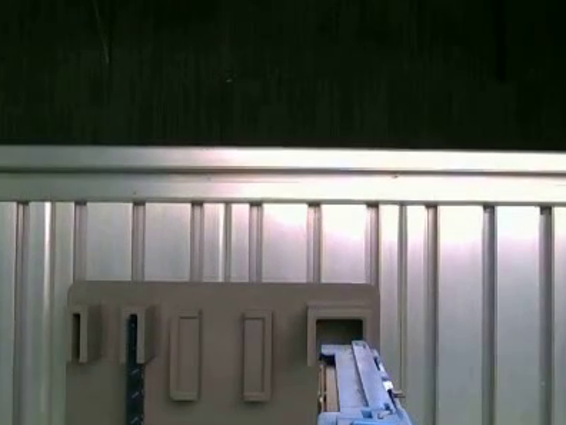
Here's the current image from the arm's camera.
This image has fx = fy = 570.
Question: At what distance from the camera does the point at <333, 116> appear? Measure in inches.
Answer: 47.5 inches

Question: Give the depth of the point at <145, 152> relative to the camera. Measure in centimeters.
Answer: 39.3 centimeters

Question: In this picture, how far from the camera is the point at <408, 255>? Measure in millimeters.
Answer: 379 millimeters

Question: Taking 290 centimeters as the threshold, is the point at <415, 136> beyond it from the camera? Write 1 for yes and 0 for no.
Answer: 0

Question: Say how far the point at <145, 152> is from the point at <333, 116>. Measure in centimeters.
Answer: 85.3 centimeters

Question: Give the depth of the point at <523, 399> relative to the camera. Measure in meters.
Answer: 0.367 meters

